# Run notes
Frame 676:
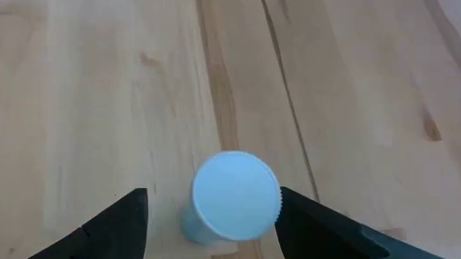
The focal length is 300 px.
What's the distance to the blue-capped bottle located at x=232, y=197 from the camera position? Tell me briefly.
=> That's 3.4 inches.
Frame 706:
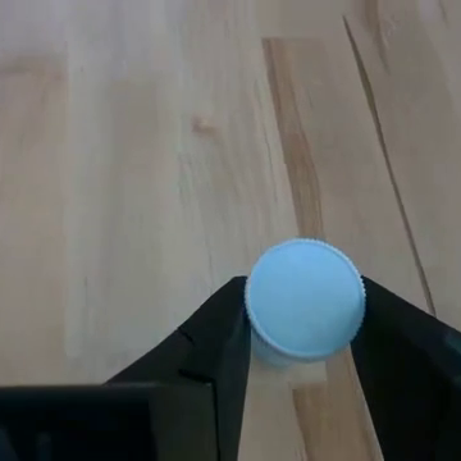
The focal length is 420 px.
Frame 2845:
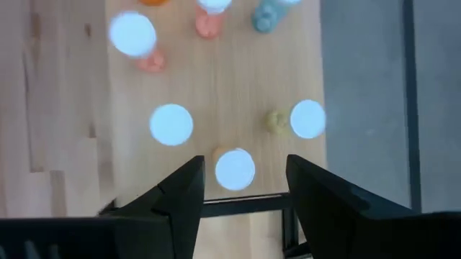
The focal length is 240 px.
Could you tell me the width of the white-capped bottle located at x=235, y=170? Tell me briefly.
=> Just about 1.1 inches.
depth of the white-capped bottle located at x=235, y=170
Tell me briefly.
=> 6.1 inches or so.
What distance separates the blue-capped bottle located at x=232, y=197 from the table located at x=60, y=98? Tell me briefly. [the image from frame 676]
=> That's roughly 4.5 inches.
